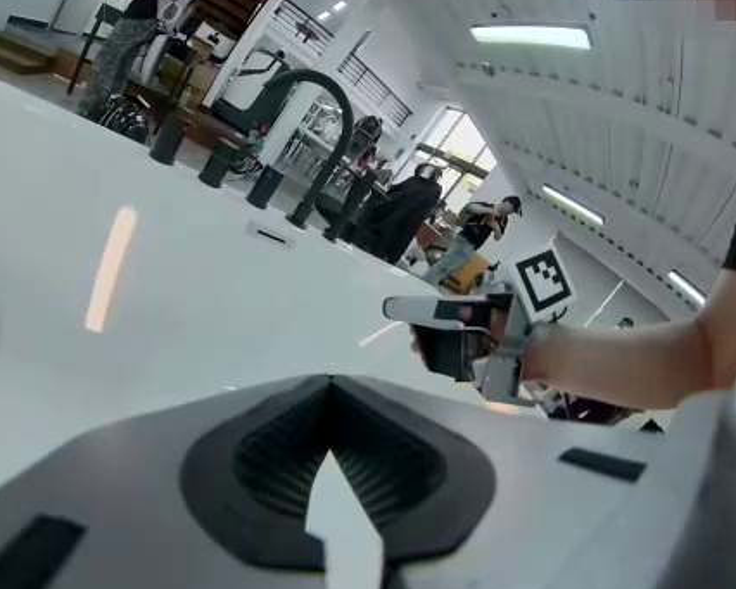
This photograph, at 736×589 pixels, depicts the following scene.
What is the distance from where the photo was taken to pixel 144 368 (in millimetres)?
448

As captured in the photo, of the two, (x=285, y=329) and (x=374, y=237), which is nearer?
(x=285, y=329)

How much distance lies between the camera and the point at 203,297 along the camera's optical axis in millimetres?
464

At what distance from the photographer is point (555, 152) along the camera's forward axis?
3.110 m

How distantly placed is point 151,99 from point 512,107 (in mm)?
4359

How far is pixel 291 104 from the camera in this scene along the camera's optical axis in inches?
88.70

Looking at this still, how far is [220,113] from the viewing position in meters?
2.249

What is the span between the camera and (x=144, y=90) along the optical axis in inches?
52.16

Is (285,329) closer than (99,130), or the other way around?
(99,130)

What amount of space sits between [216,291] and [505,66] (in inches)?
143.94

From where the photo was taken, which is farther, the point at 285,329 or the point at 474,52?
the point at 474,52

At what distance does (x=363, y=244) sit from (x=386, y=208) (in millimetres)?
297

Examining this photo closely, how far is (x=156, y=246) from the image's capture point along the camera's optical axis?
0.367 m

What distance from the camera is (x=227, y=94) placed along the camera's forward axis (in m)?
2.176

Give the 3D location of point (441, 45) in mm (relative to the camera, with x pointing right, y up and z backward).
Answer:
(1110, 3148, -2459)

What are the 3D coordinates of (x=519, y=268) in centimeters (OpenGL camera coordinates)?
(15.3, 2.2, -25.2)

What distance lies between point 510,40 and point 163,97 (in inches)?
124.83

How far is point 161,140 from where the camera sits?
0.291 metres

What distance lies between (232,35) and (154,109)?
5.372 feet

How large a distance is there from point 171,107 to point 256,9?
233.1 centimetres

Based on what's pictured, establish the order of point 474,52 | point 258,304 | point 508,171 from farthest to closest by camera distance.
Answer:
point 508,171
point 474,52
point 258,304

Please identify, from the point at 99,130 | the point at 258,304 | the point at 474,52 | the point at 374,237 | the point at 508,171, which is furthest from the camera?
the point at 508,171

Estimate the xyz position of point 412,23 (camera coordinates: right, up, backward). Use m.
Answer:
(0.684, 3.175, -2.127)
